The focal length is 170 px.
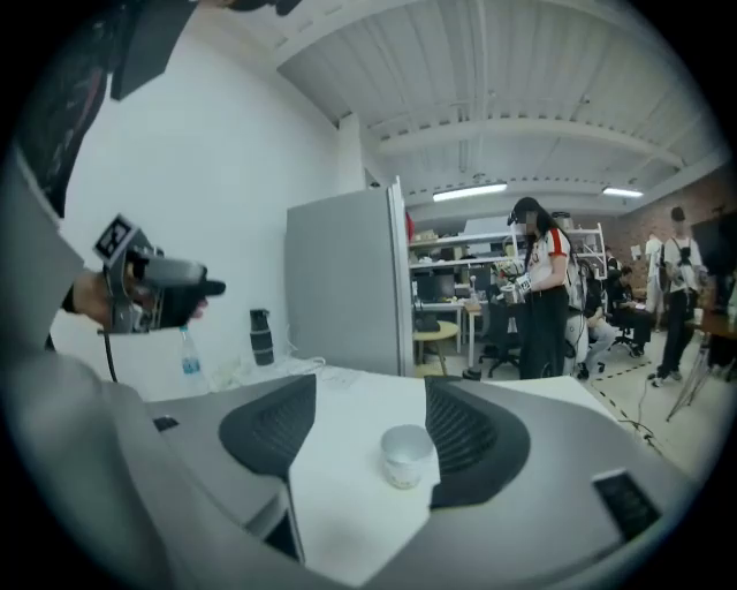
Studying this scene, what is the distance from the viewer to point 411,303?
0.63 meters

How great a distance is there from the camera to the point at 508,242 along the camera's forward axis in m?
2.64

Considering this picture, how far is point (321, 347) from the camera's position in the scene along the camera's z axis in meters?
0.75

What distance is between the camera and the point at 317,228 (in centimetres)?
72.8

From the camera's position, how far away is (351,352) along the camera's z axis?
0.71 m

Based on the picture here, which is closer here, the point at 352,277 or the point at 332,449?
the point at 332,449

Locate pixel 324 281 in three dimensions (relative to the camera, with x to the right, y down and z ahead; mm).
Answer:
(-194, -41, 728)

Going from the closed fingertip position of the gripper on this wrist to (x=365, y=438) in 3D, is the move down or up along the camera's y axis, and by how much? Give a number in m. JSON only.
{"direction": "down", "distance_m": 0.256}

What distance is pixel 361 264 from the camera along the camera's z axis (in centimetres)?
68.2

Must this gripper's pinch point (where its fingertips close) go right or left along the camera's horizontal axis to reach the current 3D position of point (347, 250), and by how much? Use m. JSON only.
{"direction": "left", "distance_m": 0.084}

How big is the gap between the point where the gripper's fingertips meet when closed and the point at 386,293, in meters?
0.56

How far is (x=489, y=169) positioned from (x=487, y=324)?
2.54m

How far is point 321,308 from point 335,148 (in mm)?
1554

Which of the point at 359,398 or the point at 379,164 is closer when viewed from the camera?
the point at 359,398

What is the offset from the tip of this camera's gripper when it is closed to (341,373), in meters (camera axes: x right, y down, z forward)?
(-0.094, 0.247, 0.481)

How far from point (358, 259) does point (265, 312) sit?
477 mm

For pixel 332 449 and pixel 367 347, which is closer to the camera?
pixel 332 449

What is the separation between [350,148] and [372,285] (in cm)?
147.1

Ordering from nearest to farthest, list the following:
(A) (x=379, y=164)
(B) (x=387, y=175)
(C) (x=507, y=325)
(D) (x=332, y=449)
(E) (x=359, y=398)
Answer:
(D) (x=332, y=449), (E) (x=359, y=398), (C) (x=507, y=325), (A) (x=379, y=164), (B) (x=387, y=175)

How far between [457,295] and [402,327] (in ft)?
8.73

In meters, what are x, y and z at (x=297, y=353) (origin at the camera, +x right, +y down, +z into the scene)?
(-0.355, 0.307, 0.795)

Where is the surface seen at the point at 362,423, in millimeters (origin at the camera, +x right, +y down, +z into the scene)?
(-17, 308, 346)

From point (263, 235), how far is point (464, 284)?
287.9 cm

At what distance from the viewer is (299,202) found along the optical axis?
0.98 m

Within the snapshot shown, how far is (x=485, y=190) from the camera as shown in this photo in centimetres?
212.7

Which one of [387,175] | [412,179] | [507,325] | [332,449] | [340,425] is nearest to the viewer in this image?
[332,449]

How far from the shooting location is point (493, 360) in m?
1.88
